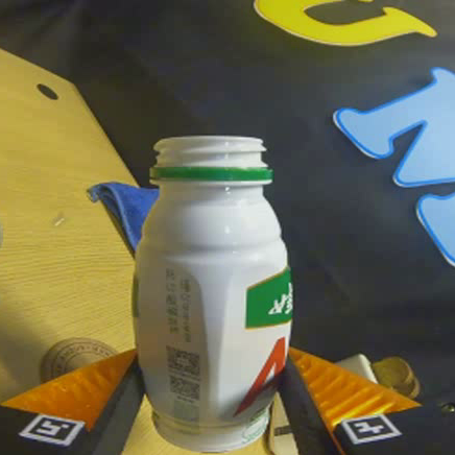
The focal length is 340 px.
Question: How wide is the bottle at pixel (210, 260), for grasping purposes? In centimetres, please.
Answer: ~5.1 cm

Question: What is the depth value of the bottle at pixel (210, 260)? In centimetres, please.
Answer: ~9.6 cm

